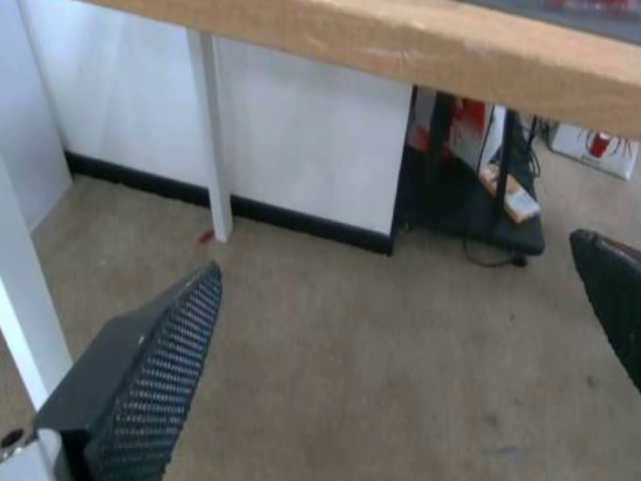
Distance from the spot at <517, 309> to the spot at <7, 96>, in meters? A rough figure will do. 1.27 m
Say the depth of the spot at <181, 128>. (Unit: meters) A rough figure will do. 1.09 m
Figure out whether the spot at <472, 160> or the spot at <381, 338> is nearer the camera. the spot at <381, 338>
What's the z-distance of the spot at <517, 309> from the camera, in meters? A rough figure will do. 1.06 m
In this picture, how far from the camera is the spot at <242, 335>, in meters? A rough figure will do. 0.96 m
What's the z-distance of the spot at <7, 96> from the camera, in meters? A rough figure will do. 0.99 m
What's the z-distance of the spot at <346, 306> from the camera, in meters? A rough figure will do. 1.03 m
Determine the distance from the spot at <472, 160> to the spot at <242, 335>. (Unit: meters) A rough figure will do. 0.75 m
